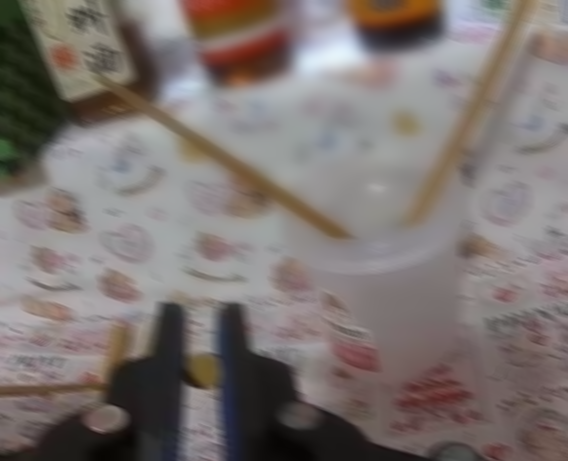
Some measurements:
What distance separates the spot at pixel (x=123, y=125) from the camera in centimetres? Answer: 31.4 centimetres
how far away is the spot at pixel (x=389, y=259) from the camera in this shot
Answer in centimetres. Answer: 21.8 centimetres
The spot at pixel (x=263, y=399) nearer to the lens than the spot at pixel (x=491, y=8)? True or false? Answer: true
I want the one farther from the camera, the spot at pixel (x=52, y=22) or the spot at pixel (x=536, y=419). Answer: the spot at pixel (x=52, y=22)
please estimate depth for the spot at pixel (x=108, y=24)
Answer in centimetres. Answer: 29.4 centimetres
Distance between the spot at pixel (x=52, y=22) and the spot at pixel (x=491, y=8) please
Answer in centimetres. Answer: 28.9 centimetres
